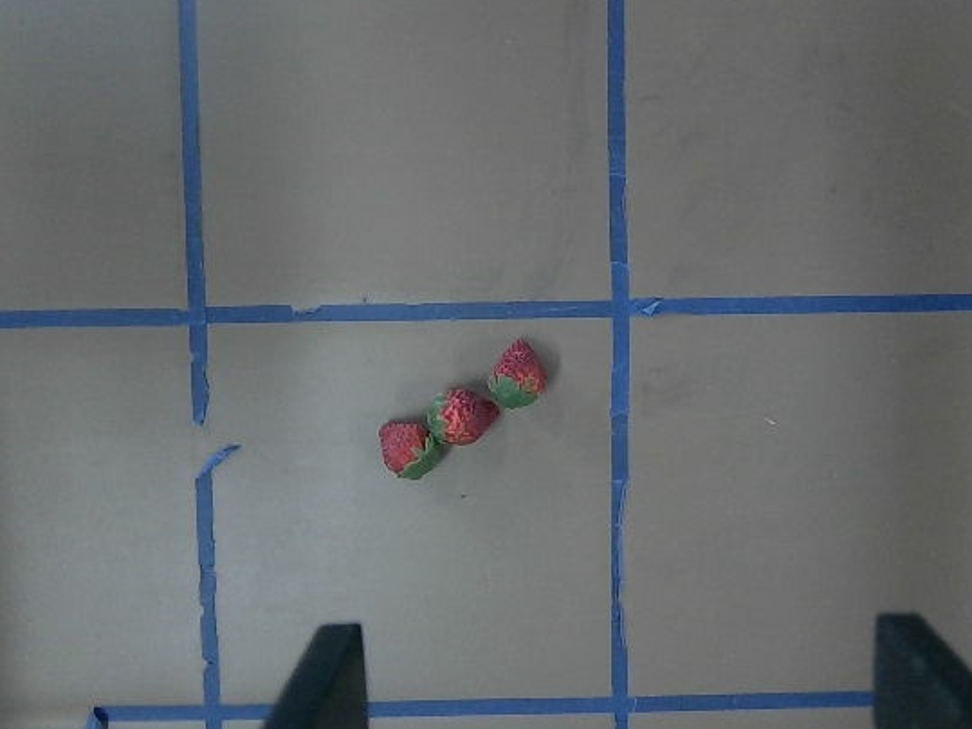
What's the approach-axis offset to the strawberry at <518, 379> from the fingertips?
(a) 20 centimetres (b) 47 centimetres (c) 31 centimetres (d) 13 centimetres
c

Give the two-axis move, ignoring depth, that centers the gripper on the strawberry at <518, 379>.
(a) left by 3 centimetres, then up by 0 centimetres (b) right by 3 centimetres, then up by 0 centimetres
a

